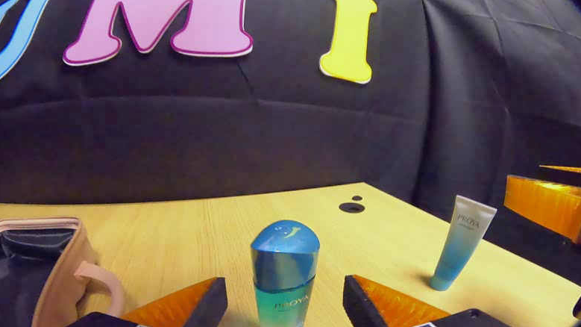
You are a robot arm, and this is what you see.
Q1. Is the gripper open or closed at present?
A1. It is open.

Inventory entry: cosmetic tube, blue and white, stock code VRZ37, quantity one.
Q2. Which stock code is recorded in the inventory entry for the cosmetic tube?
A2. The recorded stock code is VRZ37.

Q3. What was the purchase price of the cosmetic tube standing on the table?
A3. The photo cannot show that.

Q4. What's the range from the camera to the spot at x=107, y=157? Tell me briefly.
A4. About 0.367 metres.

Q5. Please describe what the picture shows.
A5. A gripper with orange-padded fingers faces a blue-capped cosmetic container on a light wooden table, with a blue and white tube to the right, a tan bag to the left, and a dark cloth bearing colourful letters behind.

